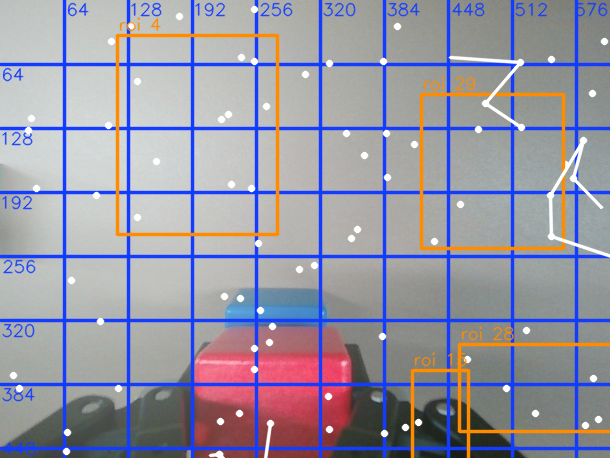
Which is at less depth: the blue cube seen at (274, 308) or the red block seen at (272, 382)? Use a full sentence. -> In this photo, of the blue cube seen at (274, 308) and the red block seen at (272, 382), the one closer to the camera is the red block.
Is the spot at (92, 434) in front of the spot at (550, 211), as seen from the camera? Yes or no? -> Yes.
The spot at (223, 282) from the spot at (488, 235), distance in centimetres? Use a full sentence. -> The actual distance between the spot at (223, 282) and the spot at (488, 235) is close to 16.7 centimetres.
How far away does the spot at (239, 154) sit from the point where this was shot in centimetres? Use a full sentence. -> From the lens, the spot at (239, 154) is about 22.2 centimetres away.
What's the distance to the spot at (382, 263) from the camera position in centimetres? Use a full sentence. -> The spot at (382, 263) sits 22.9 centimetres from the camera.
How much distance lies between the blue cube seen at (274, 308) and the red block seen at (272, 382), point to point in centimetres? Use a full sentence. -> The estimated distance from the red block seen at (272, 382) to the blue cube seen at (274, 308) is 6.6 centimetres.
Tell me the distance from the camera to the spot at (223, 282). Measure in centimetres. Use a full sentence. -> The spot at (223, 282) has a depth from the camera of 22.6 centimetres.
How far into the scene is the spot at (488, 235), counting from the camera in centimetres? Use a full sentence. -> The camera sees the spot at (488, 235) at a depth of 23.0 centimetres.
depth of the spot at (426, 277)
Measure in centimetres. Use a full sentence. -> In camera coordinates, the spot at (426, 277) has a depth of 23.0 centimetres.
